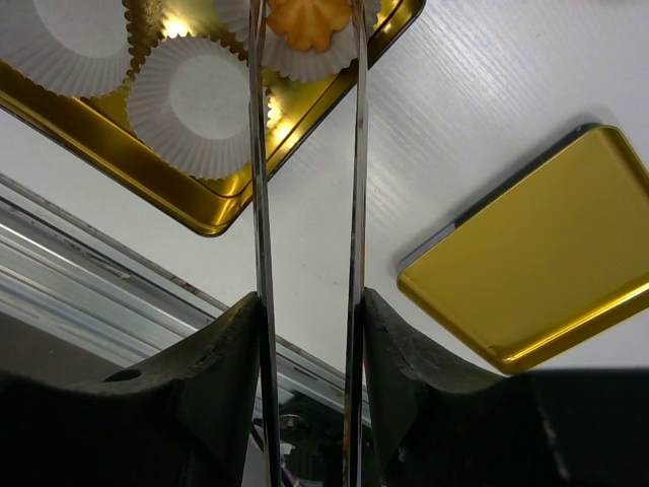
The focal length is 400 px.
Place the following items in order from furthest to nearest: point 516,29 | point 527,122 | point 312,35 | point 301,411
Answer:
point 301,411
point 527,122
point 516,29
point 312,35

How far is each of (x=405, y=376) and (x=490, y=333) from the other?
12.54 inches

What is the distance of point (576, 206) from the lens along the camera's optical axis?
0.921 ft

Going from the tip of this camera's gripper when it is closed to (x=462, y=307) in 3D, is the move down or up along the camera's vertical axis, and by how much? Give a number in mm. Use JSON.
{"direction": "down", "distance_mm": 33}

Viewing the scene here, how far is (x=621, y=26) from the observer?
8.61 inches

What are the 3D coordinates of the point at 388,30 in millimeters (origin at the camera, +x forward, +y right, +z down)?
(211, 33, -114)

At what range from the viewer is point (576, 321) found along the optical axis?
346mm

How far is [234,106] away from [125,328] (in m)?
0.232

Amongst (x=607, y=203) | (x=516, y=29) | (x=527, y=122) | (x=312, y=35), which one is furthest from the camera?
(x=607, y=203)

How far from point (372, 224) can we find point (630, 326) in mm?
259

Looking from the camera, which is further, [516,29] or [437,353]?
[516,29]

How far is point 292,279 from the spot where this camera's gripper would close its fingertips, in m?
0.173

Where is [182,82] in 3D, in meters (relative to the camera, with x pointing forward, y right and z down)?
(0.219, -0.079, -0.090)

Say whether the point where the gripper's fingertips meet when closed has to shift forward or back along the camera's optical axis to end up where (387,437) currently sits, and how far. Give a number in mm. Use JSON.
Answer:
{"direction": "back", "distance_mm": 70}

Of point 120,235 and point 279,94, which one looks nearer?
point 279,94

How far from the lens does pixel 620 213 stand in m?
0.284

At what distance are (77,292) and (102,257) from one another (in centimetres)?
4.5

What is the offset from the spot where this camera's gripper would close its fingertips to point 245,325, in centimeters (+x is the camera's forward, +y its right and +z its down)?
(-4.1, -1.7, 0.2)

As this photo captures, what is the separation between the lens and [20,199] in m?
0.280

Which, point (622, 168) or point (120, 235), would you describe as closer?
point (622, 168)

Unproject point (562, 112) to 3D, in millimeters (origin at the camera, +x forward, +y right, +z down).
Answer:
(245, 146, -83)

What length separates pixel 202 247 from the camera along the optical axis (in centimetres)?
30.3

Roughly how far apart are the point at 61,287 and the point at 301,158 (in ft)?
0.752

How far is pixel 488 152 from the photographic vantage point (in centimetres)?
26.1

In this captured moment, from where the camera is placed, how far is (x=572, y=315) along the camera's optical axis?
0.343 meters

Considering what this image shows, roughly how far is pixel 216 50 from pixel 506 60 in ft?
0.533

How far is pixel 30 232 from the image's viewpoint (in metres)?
0.296
